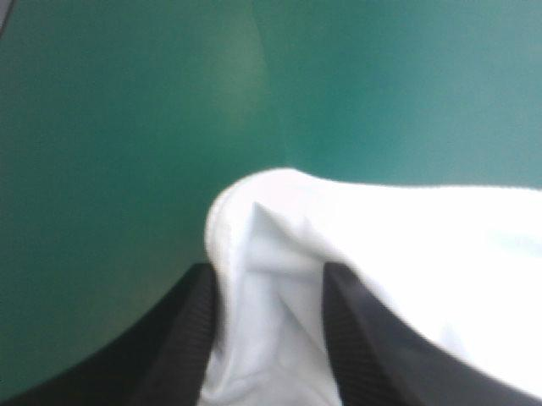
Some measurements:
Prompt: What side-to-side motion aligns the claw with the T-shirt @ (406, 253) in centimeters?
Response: I need to move sideways to line up with the T-shirt @ (406, 253), and the move is 4.0 cm to the right.

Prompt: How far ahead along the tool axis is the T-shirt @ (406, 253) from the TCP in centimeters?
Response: The remaining forward travel before the fingers are even with the T-shirt @ (406, 253) is 0.9 cm.

